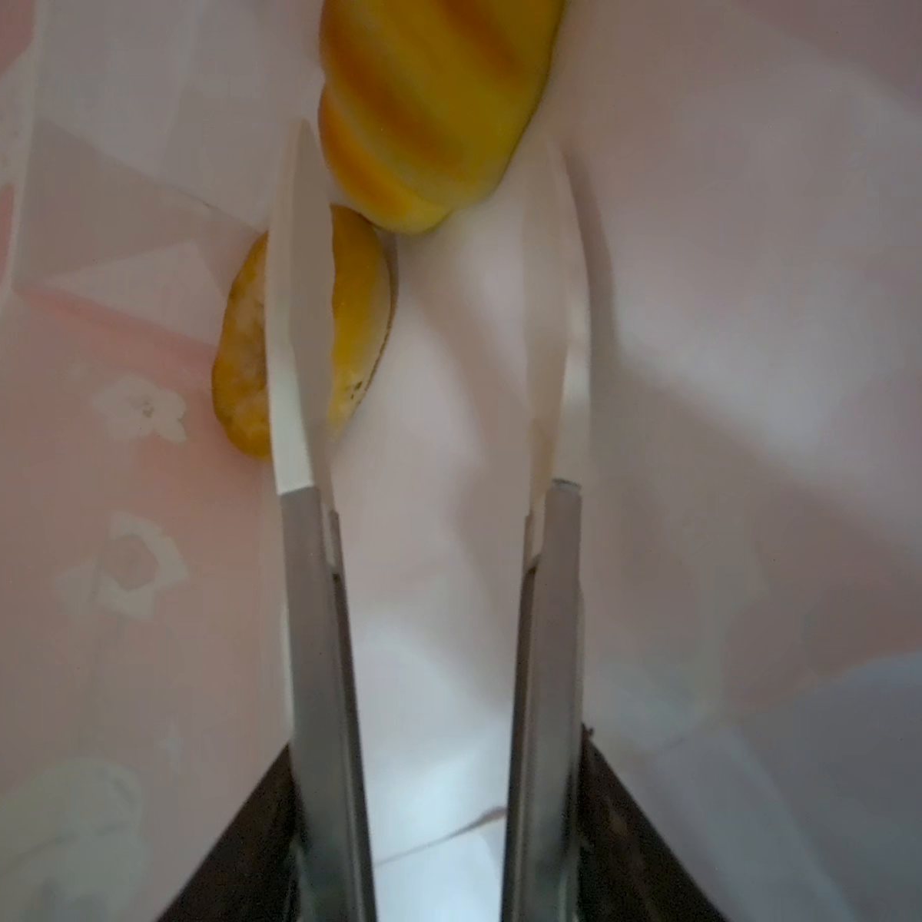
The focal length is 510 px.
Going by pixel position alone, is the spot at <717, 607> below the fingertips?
no
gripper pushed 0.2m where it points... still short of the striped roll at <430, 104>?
no
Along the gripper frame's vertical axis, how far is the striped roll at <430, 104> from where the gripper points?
up 0.106m
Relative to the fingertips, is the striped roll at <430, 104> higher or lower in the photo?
higher
